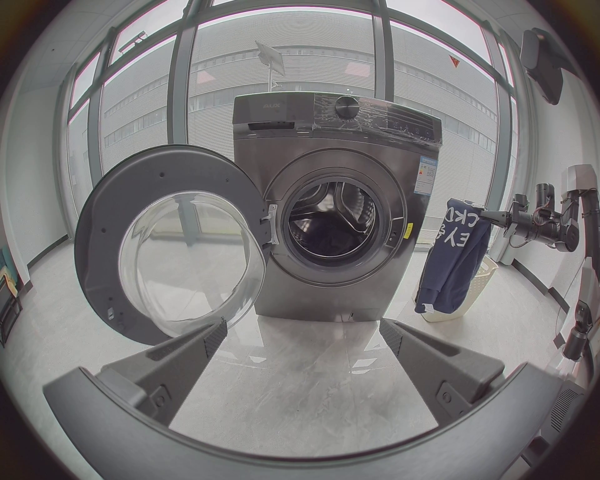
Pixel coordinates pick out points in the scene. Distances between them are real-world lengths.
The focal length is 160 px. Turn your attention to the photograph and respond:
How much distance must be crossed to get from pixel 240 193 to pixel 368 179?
13.13 inches

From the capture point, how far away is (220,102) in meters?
0.90

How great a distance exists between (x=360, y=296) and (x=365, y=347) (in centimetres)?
23.2

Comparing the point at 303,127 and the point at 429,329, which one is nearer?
the point at 303,127

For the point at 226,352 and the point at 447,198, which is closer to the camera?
the point at 226,352

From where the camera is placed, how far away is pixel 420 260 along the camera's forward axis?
45.90 inches

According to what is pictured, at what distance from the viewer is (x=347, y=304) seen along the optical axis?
0.62 m

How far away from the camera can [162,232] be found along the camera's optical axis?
227 mm

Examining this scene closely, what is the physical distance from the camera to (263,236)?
440mm

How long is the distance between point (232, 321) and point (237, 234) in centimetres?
19.1

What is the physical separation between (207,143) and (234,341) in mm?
1321

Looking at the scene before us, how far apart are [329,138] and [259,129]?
0.585 ft

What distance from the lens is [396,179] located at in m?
0.40

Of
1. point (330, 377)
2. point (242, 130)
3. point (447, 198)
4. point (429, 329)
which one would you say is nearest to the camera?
point (242, 130)

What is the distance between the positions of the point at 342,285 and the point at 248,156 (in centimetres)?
52.2

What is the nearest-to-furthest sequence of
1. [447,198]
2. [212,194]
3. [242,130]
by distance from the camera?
[212,194]
[242,130]
[447,198]

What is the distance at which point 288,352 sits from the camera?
559 mm

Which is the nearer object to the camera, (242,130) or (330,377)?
(242,130)

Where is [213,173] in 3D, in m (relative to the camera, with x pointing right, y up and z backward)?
(-0.165, 0.126, -0.276)

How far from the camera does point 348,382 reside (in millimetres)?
449

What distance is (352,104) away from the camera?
309 millimetres

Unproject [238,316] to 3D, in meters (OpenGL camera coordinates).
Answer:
(-0.134, -0.169, -0.325)

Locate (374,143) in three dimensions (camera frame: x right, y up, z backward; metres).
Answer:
(0.190, 0.245, -0.356)
